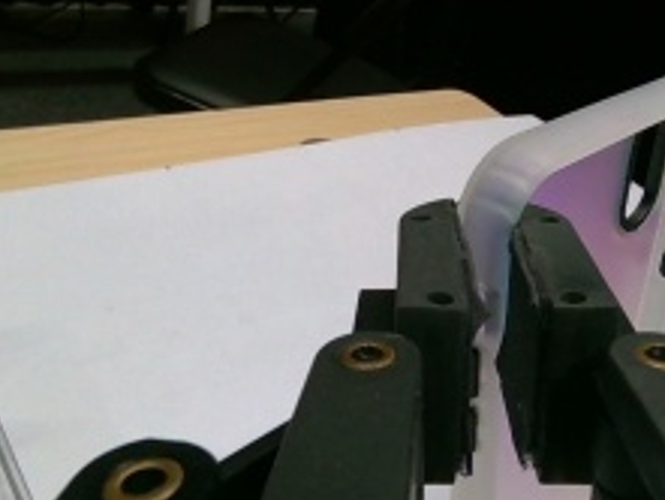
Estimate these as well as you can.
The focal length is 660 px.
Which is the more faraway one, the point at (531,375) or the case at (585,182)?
the case at (585,182)
